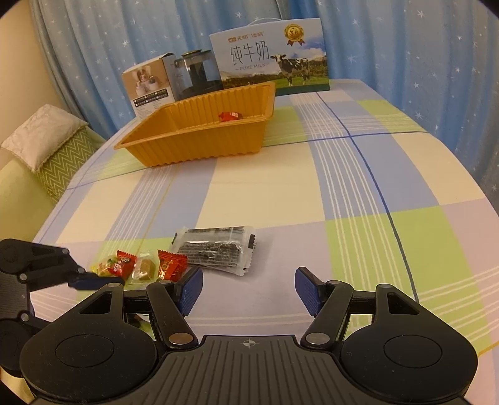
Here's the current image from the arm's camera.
(1) How wide is the dark seaweed packet, for grasping purposes?
[1] 0.7 inches
[2] 1.6 inches
Solution: 2
(2) The dark seaweed packet or the milk box, which one's closer?
[1] the milk box
[2] the dark seaweed packet
Solution: 2
(3) Which of the two, the checked tablecloth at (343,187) or the orange tray, is further from the camera?
[1] the checked tablecloth
[2] the orange tray
Solution: 2
